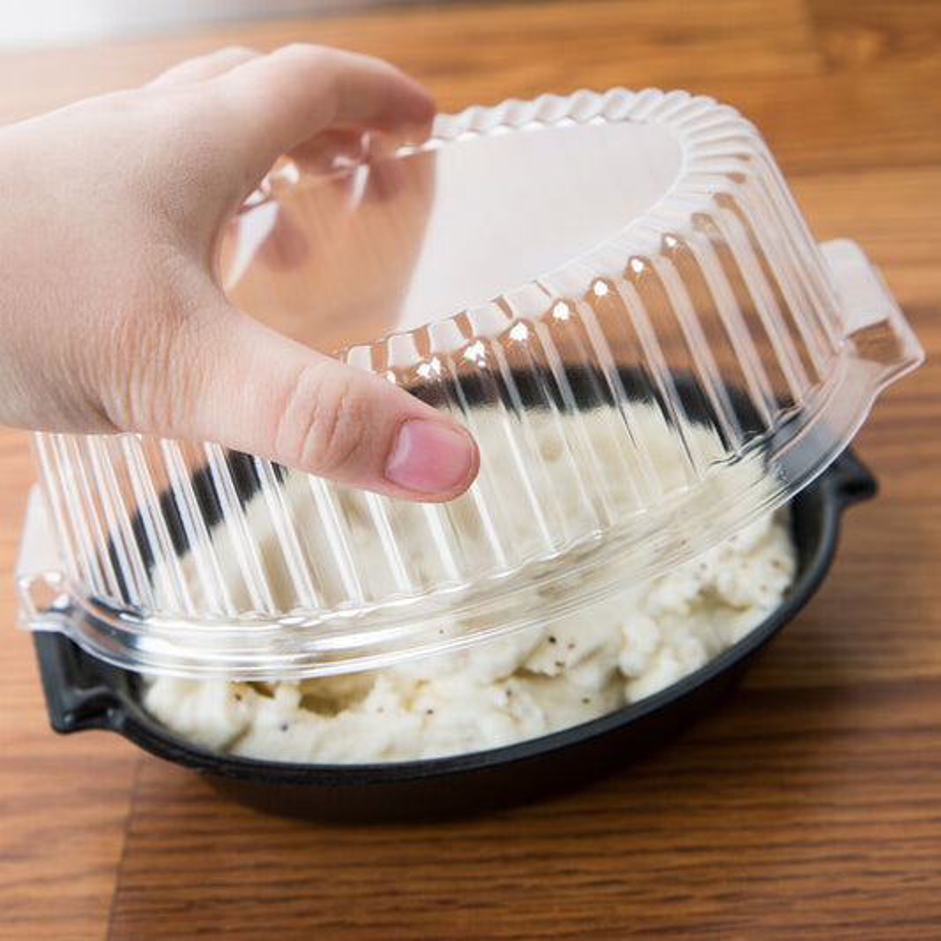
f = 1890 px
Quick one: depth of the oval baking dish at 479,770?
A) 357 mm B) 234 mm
A)
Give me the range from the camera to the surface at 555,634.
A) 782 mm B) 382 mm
B)
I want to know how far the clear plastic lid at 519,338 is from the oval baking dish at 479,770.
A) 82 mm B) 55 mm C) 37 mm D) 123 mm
A)
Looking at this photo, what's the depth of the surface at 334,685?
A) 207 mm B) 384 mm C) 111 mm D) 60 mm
B)
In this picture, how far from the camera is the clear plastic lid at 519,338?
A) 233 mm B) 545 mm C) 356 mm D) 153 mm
C)
